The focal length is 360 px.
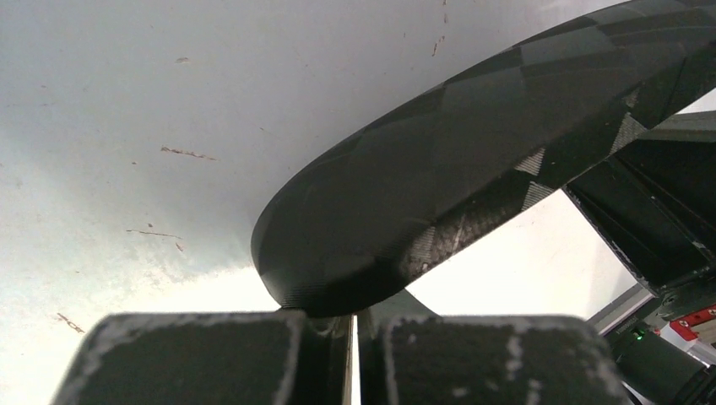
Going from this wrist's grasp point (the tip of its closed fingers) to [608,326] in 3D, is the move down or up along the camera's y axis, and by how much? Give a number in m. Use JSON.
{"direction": "down", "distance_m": 0.107}

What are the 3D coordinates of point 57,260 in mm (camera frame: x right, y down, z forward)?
(-89, 17, 105)

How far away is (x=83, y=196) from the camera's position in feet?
0.333

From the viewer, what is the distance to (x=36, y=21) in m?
0.083

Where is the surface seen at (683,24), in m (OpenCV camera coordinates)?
(0.076, -0.042, 0.084)

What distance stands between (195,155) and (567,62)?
0.343 feet

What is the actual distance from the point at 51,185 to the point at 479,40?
0.497 ft

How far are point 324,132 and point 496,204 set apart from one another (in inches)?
2.90

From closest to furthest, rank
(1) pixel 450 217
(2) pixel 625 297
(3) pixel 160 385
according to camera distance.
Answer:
(3) pixel 160 385, (1) pixel 450 217, (2) pixel 625 297

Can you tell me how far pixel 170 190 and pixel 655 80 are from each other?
5.05 inches

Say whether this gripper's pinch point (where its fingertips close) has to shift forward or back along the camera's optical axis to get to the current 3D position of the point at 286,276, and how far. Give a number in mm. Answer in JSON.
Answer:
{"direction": "back", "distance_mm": 63}

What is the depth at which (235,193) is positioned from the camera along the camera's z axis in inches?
4.83

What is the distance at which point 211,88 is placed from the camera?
0.346 feet

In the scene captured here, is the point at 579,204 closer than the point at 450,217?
No

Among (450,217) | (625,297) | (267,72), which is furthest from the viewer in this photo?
(625,297)

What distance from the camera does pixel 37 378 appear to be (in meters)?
0.117

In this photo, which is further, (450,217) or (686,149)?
(686,149)

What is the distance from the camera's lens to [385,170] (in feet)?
0.280

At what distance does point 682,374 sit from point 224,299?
43.6 cm

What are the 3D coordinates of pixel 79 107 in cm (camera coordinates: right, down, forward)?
(-7.2, -2.5, 9.3)

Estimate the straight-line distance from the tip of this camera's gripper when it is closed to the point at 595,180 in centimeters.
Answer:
10.4

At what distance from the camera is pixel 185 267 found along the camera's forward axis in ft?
0.412

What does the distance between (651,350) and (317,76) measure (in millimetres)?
444

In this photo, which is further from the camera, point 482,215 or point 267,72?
point 267,72

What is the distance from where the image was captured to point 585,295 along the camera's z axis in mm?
313

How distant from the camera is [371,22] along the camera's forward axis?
120mm

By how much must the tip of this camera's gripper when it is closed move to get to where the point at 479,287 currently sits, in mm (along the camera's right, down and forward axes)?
(75, 34, 73)
